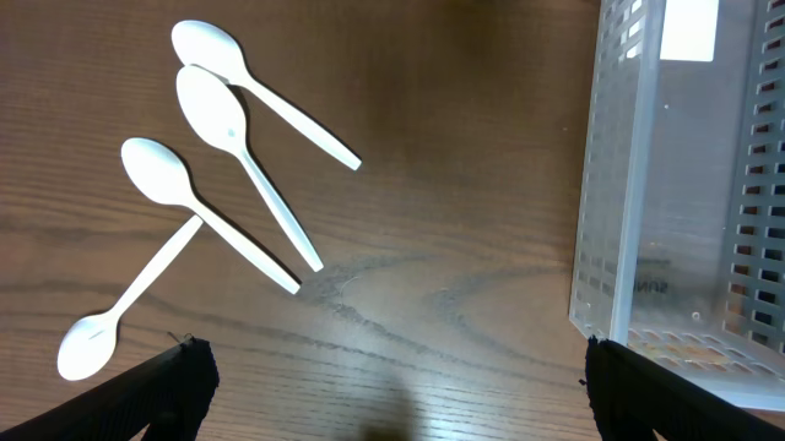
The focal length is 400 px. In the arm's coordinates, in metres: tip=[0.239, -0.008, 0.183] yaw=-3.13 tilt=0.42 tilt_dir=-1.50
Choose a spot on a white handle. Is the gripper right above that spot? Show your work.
White handle: at (233, 237)
Where the gripper would land: (400, 257)
Gap right in the picture ≈ -0.123 m
Gap up in the picture ≈ 0.012 m
Picture right, in the arm's axes = (cos(yaw), sin(yaw)) = (cos(-3.13), sin(-3.13)) = (-1.000, -0.012)
Picture up, in the arm's axes = (-sin(yaw), cos(yaw)) = (0.012, -1.000)
Move = gap right × picture right + gap up × picture up = -0.123 × (-1.000, -0.012) + 0.012 × (0.012, -1.000) = (0.123, -0.011) m
Goal = tip + move = (0.239, -0.008) + (0.123, -0.011) = (0.362, -0.019) m
Length of the move = √(0.123² + (-0.011)²) = 0.123 m
Lined up (within 0.02 m)? 0.123 ≥ 0.02, so no
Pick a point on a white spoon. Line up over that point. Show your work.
White spoon: at (214, 112)
Where the gripper would land: (400, 257)
Gap right in the picture ≈ -0.134 m
Gap up in the picture ≈ 0.102 m
Picture right, in the arm's axes = (cos(yaw), sin(yaw)) = (cos(-3.13), sin(-3.13)) = (-1.000, -0.012)
Picture up, in the arm's axes = (-sin(yaw), cos(yaw)) = (0.012, -1.000)
Move = gap right × picture right + gap up × picture up = -0.134 × (-1.000, -0.012) + 0.102 × (0.012, -1.000) = (0.135, -0.100) m
Goal = tip + move = (0.239, -0.008) + (0.135, -0.100) = (0.374, -0.108) m
Length of the move = √(0.135² + (-0.100)²) = 0.168 m
Lined up already (within 0.02 m)? 0.168 ≥ 0.02, so no
